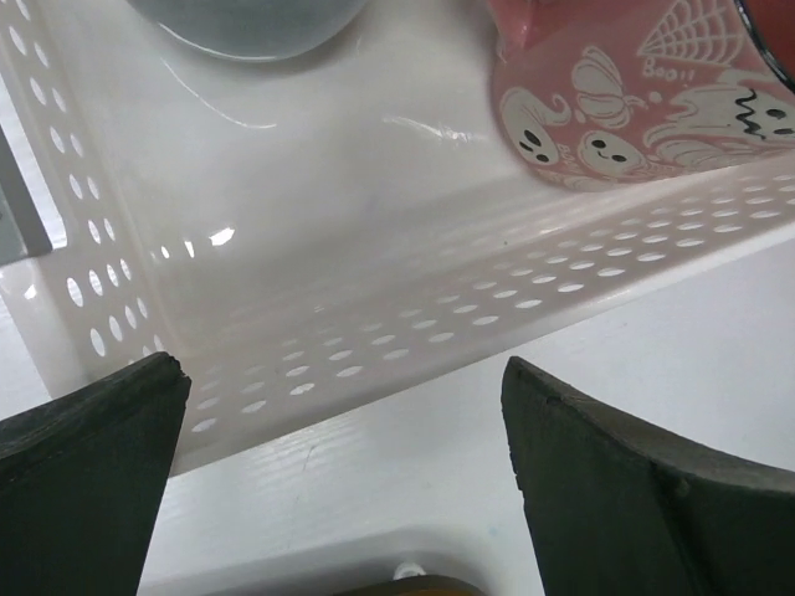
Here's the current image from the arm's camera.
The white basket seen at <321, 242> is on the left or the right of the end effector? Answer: left
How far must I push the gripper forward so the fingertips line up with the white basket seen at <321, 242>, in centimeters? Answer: roughly 7.4 cm
